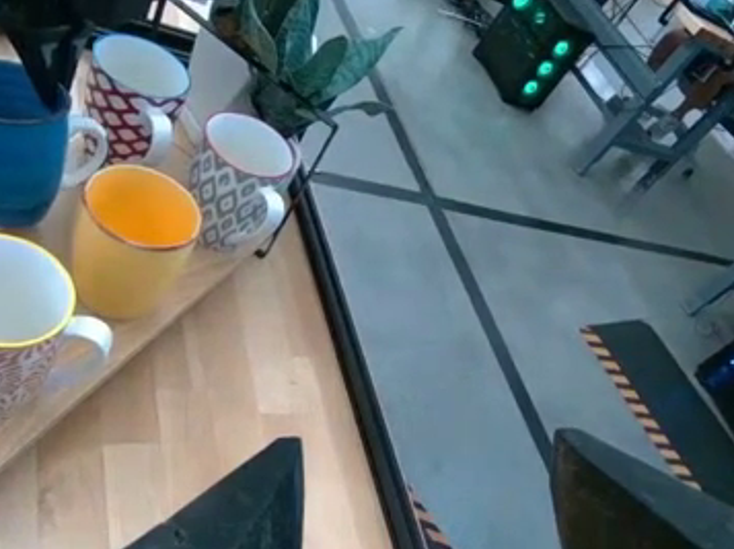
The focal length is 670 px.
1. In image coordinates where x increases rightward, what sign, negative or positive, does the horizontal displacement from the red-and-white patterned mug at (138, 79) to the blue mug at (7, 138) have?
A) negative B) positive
A
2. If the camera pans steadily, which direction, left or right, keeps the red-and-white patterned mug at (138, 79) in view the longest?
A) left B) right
A
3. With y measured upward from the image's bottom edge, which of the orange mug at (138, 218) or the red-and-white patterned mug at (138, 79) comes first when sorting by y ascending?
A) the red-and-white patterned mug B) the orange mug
B
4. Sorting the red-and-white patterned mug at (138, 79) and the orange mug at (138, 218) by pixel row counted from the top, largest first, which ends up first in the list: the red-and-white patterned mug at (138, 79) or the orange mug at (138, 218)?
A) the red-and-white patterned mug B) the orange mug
B
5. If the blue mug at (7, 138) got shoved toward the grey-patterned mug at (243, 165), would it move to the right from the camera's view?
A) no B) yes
B
